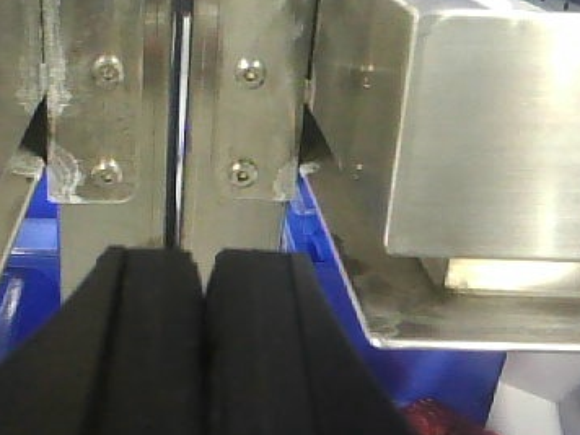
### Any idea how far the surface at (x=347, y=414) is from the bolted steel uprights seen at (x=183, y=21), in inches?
Around 10.7 inches.

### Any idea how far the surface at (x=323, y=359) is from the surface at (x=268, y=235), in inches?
Around 11.4 inches.

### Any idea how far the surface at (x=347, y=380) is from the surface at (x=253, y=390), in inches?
Around 0.4 inches.

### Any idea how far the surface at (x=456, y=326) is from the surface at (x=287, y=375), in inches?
Around 6.8 inches.

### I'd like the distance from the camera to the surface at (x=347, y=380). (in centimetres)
8.9 centimetres.

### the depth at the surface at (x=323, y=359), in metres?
0.092 metres, roughly.

